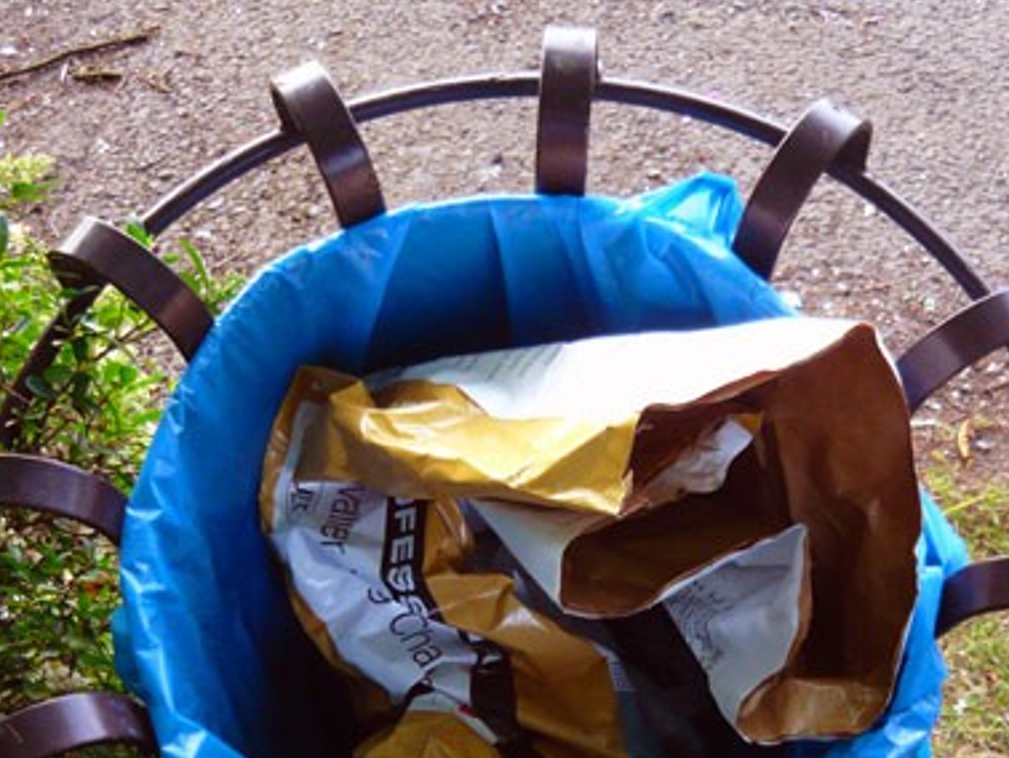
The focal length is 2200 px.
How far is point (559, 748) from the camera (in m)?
1.33
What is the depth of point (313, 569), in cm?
131.4
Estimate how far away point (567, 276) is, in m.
1.33
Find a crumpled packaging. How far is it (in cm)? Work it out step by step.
Pixel: (676, 495)
Opposite edges: (302, 372), (911, 575)
Span in the image = sqrt((911 - 302)^2 + (575 - 372)^2) = 642 px
Actual span ≈ 36.9 cm
Depth = focal length * actual span / span in the image = 2200 * 36.9 / 642 = 126.4 cm
